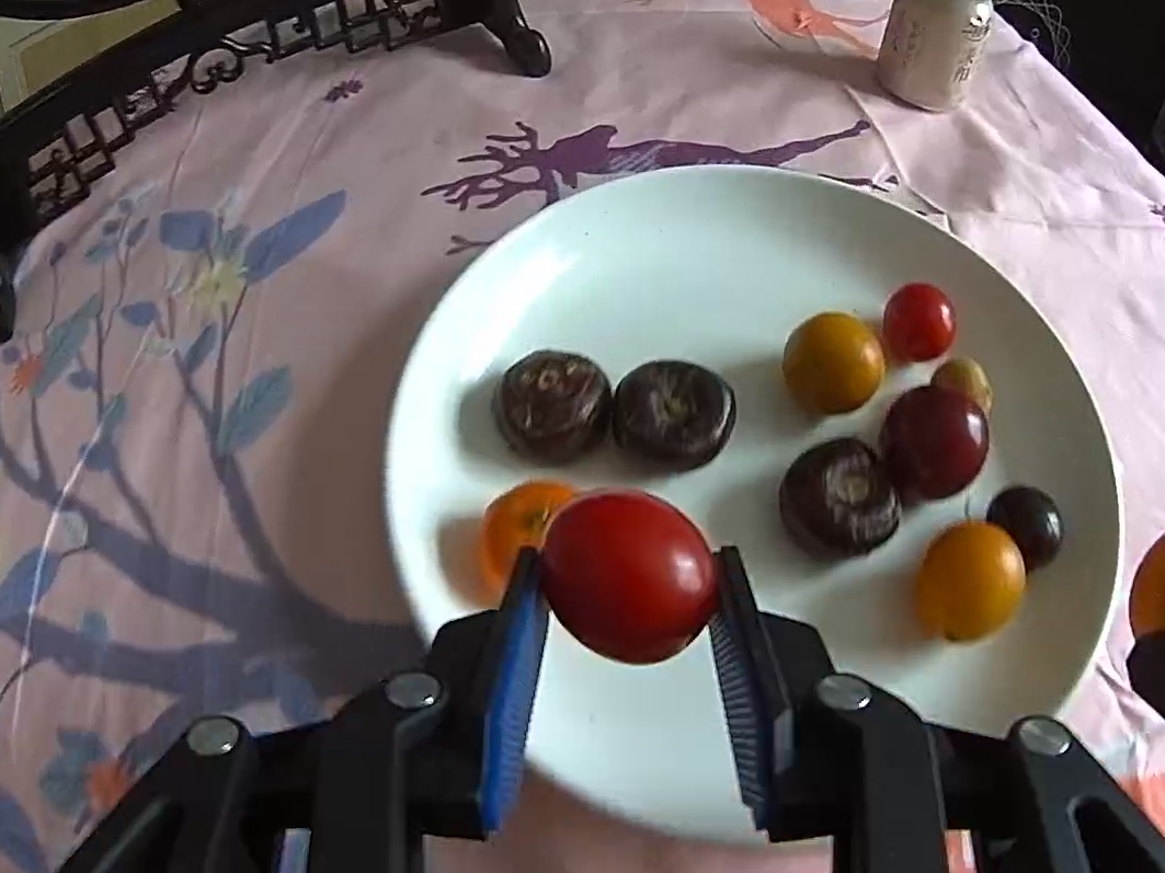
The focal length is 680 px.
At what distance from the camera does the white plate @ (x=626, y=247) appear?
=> Estimated at 268 millimeters.
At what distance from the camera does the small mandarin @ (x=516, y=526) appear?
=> Estimated at 185 millimeters.
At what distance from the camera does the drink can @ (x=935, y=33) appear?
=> Estimated at 331 millimeters.
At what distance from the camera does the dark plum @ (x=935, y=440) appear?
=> Estimated at 202 millimeters.
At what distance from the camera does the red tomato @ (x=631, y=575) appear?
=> Estimated at 107 millimeters.
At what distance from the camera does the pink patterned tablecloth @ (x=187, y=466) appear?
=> Estimated at 230 millimeters.
